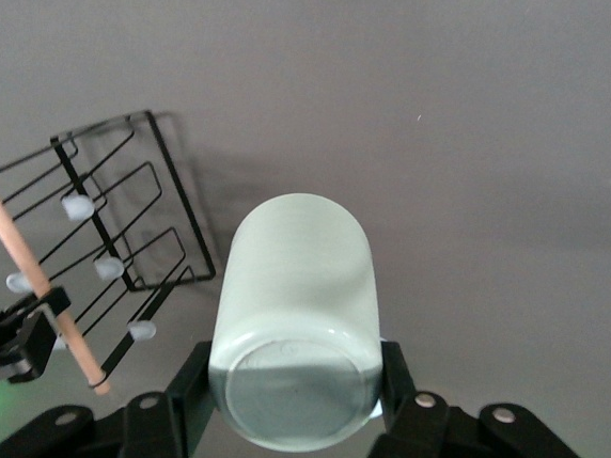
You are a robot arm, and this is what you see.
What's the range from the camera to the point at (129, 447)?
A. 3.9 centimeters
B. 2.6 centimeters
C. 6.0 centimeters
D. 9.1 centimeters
D
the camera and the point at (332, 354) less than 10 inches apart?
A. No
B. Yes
B
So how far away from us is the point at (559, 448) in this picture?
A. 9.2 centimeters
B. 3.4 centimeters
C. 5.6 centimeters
A
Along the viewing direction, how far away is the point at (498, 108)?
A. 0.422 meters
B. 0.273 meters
A
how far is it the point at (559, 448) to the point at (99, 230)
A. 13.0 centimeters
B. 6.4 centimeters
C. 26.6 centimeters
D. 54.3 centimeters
D
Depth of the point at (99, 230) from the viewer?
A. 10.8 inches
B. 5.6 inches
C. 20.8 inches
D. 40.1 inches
C
